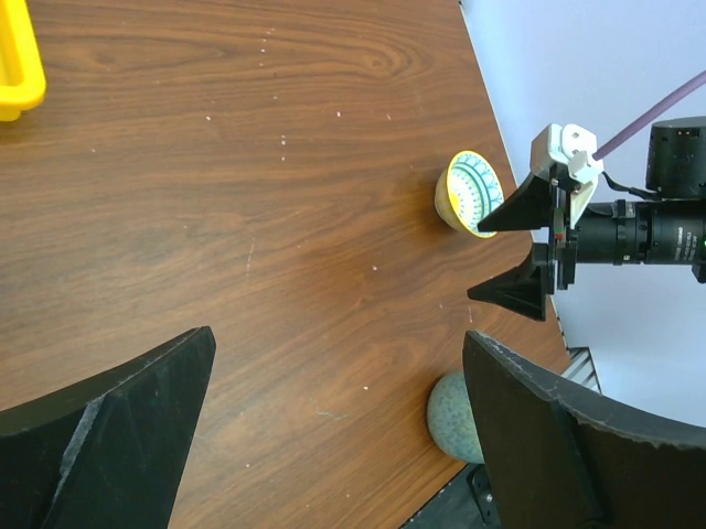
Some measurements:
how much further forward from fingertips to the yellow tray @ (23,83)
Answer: 20.1 centimeters
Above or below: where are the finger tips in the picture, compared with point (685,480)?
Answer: above
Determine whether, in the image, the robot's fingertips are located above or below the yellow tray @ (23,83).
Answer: below
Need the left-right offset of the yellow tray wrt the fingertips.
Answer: left by 21.4 centimeters
